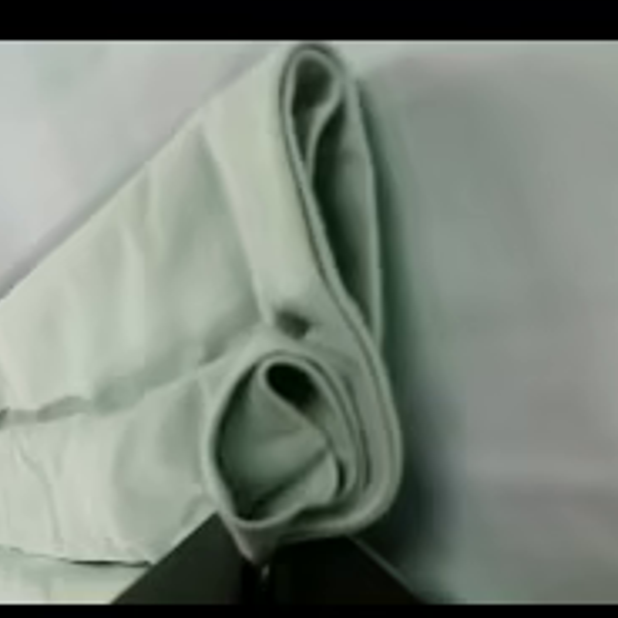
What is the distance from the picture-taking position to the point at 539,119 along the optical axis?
0.373ft

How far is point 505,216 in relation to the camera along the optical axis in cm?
12.1

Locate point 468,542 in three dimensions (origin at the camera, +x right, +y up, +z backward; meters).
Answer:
(0.030, -0.044, -0.143)

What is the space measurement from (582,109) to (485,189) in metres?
0.018

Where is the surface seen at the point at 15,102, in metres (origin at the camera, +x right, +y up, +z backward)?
(-0.085, 0.059, -0.221)

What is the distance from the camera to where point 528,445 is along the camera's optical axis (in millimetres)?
129

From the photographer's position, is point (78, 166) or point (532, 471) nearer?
point (532, 471)

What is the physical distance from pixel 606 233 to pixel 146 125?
4.30 inches

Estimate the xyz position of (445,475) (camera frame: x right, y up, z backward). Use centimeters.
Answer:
(2.5, -3.1, -14.3)

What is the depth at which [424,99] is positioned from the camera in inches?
4.96

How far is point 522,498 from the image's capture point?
0.434ft

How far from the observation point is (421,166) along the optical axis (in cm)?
12.9

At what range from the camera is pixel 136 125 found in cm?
18.3

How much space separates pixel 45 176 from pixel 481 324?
144 mm

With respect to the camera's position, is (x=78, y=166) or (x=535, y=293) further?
(x=78, y=166)

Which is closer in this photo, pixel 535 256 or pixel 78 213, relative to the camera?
pixel 535 256

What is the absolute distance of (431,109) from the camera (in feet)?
0.411

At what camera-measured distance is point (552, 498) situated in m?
0.128

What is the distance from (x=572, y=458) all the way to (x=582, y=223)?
0.037 meters
